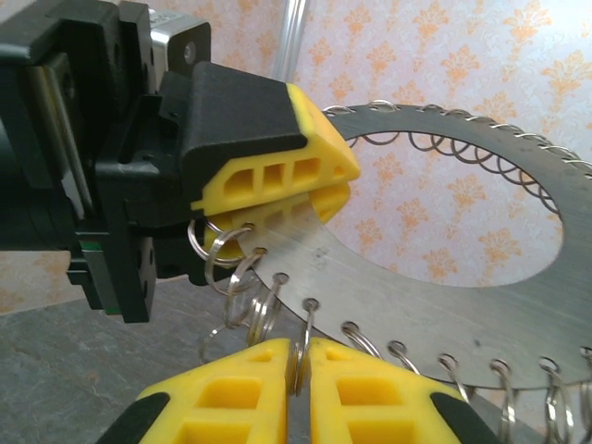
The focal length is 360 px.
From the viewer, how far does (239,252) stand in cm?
11.9

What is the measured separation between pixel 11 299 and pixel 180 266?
60.4cm

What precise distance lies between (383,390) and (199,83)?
10.5 centimetres

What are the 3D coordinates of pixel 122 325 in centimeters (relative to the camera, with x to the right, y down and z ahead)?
(-25.5, 15.3, 51.8)

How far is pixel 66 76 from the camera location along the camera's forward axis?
82mm

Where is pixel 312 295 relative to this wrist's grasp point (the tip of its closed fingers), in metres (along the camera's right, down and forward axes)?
(0.003, -0.014, 0.006)

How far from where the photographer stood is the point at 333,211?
142 mm

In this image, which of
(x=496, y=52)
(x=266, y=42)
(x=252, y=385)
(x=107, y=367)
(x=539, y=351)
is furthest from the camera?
(x=266, y=42)

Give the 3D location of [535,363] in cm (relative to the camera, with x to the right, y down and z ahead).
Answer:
(5.9, 3.6, 8.9)

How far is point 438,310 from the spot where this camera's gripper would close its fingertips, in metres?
0.04

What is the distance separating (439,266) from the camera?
595 mm

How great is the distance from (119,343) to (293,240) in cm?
46.8

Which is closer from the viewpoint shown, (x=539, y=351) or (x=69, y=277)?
(x=539, y=351)

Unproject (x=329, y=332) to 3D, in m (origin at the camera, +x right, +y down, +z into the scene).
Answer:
(0.008, 0.029, 0.091)

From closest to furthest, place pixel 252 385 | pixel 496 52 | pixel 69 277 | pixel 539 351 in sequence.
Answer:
pixel 252 385 → pixel 539 351 → pixel 69 277 → pixel 496 52

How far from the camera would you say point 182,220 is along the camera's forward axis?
105 mm

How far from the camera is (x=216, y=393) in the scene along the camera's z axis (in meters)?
0.07

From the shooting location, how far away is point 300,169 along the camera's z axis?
12.2 centimetres

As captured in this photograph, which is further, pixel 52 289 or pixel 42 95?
pixel 52 289

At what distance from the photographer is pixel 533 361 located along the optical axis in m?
0.09

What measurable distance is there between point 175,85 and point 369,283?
97 mm

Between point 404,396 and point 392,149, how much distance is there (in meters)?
0.62

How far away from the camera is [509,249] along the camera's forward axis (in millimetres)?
528

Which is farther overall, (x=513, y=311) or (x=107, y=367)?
(x=107, y=367)

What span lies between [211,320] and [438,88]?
525mm

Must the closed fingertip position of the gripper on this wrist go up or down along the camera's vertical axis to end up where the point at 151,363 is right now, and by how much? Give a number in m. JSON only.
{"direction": "down", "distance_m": 0.150}

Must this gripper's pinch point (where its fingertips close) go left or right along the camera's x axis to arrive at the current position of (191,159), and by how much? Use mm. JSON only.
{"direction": "left", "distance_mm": 29}
